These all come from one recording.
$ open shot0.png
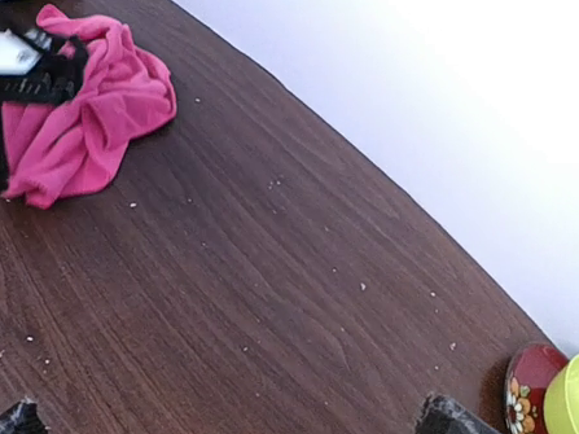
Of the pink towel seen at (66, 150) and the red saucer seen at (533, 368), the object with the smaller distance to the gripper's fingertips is the pink towel.
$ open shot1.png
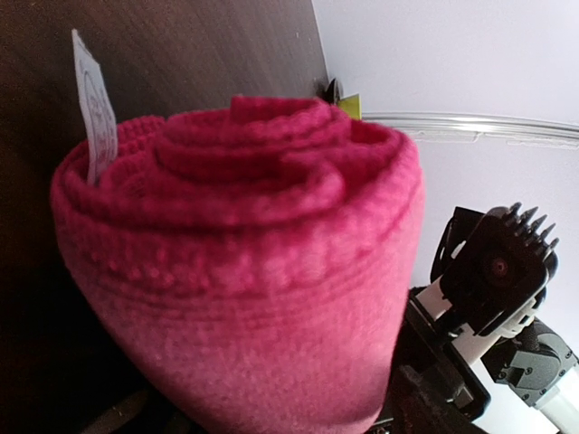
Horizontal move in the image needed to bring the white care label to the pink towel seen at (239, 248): right.
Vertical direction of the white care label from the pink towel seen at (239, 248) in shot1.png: up
